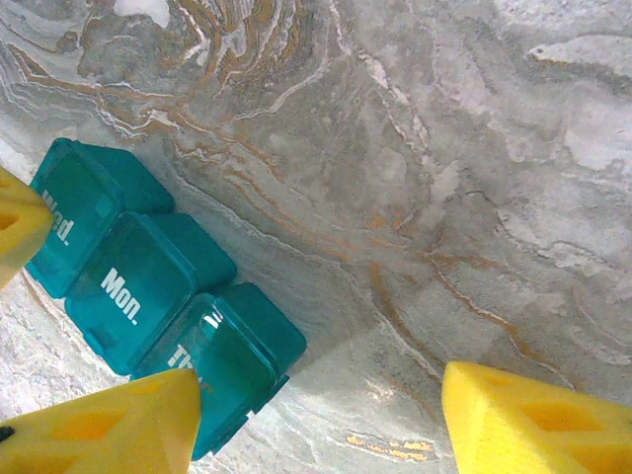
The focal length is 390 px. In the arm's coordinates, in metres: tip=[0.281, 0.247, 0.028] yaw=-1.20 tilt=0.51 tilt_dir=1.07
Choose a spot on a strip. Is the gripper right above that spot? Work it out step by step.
Strip: pixel (148, 296)
Spot straight below the gripper: (338, 362)
Error right in the picture ≈ -0.041 m
Error up in the picture ≈ 0.020 m
Picture right, in the arm's axes = (cos(yaw), sin(yaw)) = (cos(-1.20), sin(-1.20)) = (0.362, -0.932)
Picture up, in the arm's axes = (-sin(yaw), cos(yaw)) = (0.932, 0.362)
Move = error right · picture right + error up · picture up = -0.041 · (0.362, -0.932) + 0.020 · (0.932, 0.362) = (0.004, 0.045) m
New position = tip + move = (0.281, 0.247) + (0.004, 0.045) = (0.285, 0.292) m
Length of the move = √(0.004² + 0.045²) = 0.045 m
Lined up (within 0.02 m)? 0.045 ≥ 0.02, so no
